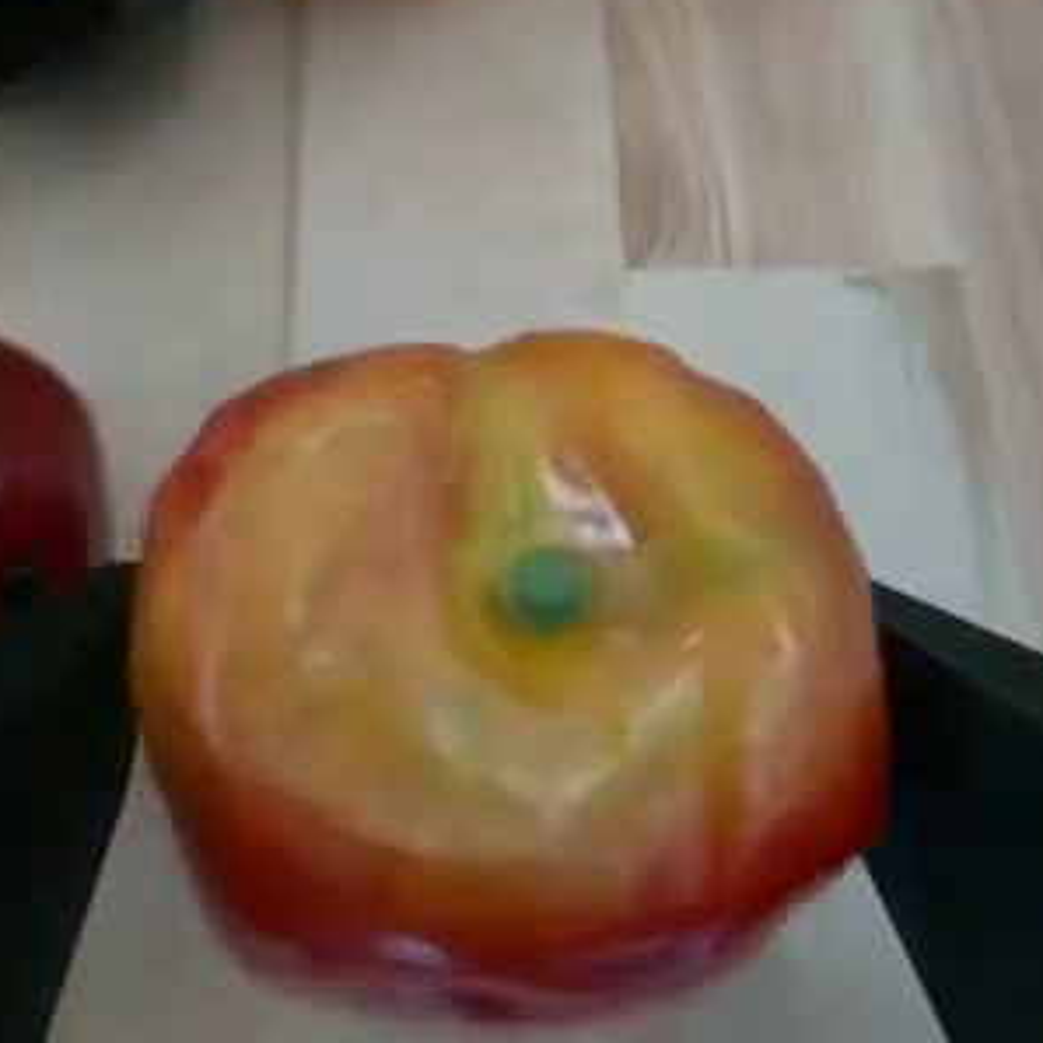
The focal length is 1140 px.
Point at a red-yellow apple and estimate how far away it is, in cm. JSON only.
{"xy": [512, 670], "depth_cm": 7.0}
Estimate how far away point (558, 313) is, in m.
0.148
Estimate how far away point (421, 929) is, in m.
0.067
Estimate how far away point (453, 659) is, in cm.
7.1
